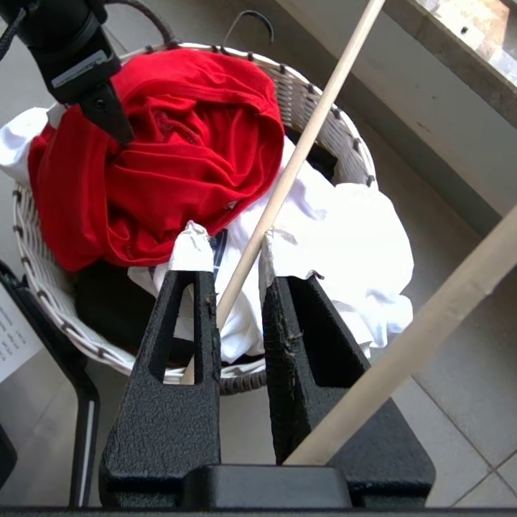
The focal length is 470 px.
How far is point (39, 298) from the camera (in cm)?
44.5
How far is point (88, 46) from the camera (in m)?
0.300
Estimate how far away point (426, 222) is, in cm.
76.7
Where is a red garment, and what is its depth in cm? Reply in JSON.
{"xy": [119, 196], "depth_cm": 39.7}
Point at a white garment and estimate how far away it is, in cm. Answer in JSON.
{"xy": [336, 223], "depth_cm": 39.3}
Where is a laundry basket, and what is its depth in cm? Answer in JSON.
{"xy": [298, 94], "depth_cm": 49.0}
